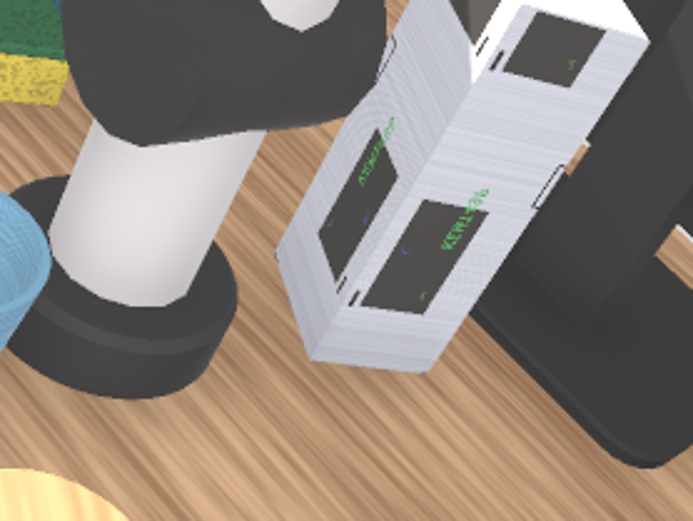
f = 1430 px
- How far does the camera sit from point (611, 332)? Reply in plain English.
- The depth is 761 mm.
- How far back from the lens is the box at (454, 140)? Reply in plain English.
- Around 579 mm.
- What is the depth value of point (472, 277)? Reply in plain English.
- Around 640 mm.
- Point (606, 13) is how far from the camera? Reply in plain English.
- Roughly 569 mm from the viewpoint.
